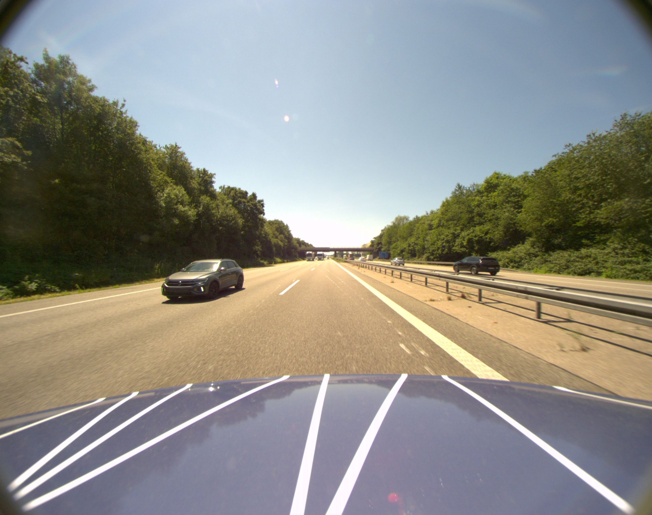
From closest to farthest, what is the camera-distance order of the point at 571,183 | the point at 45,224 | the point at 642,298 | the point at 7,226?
the point at 642,298
the point at 7,226
the point at 45,224
the point at 571,183

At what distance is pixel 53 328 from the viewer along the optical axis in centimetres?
592

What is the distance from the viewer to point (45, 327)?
19.8 ft

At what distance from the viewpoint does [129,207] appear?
63.7 feet

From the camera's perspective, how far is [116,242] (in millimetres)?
20708

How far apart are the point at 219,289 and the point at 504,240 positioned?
4418 cm

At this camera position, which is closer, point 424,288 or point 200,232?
point 424,288

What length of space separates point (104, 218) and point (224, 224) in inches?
717

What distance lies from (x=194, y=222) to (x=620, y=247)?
46.7 meters

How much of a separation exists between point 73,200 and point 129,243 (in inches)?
361

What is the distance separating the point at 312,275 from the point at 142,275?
44.0ft

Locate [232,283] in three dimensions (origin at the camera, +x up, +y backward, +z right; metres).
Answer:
(-1.09, -10.56, -4.38)

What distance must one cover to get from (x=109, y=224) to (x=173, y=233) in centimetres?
658

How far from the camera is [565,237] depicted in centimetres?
2863

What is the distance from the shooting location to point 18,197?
13.5 meters

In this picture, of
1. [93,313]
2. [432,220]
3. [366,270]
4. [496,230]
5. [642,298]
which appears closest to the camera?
[93,313]

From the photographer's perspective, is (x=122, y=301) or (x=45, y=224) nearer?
(x=122, y=301)

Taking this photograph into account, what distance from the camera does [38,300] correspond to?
1016 cm

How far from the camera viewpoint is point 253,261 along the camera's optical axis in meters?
47.7

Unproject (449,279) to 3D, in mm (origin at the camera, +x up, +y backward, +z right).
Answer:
(-682, -8223, 4395)

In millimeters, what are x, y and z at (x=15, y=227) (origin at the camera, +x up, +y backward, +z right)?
(1834, -13023, -17733)

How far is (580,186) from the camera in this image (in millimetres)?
28276

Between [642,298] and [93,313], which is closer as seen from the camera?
[93,313]
